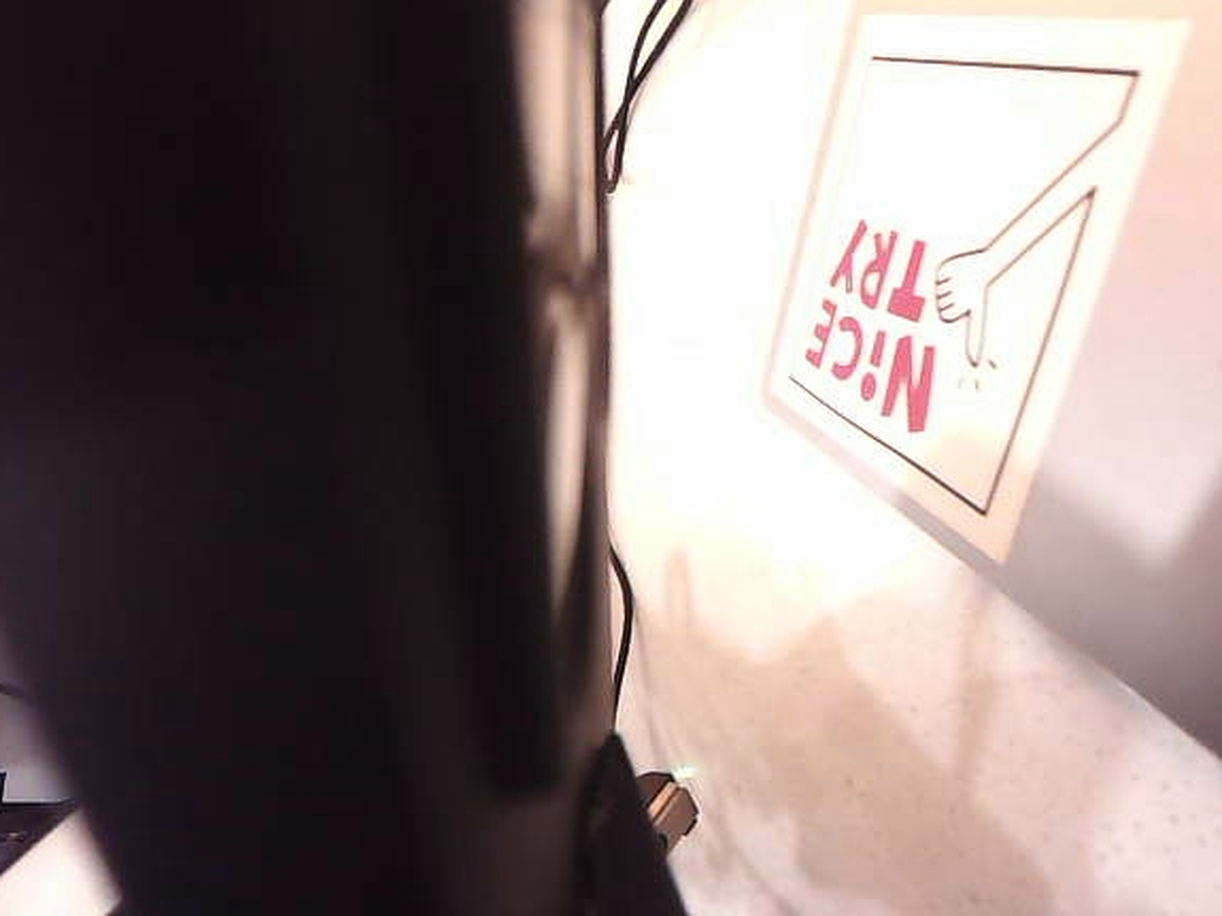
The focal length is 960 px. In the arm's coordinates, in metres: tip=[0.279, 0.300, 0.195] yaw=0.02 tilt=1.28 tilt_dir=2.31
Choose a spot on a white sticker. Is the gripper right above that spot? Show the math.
White sticker: at (987, 145)
Spot straight below the gripper: (1205, 758)
Gap right in the image: about -0.026 m
Gap up in the image: about 0.105 m
Image right, in the arm's axes = (cos(yaw), sin(yaw)) = (cos(0.02), sin(0.02)) = (1.000, 0.020)
Image up, in the arm's axes = (-sin(yaw), cos(yaw)) = (-0.020, 1.000)
Move = gap right * image right + gap up * image up = -0.026 * (1.000, 0.020) + 0.105 * (-0.020, 1.000) = (-0.028, 0.104) m
Goal = tip + move = (0.279, 0.300) + (-0.028, 0.104) = (0.251, 0.404) m
Distance to move = sqrt((-0.028)^2 + 0.104^2) = 0.108 m
Lined up (within 0.02 m)? 0.108 >= 0.02, so no
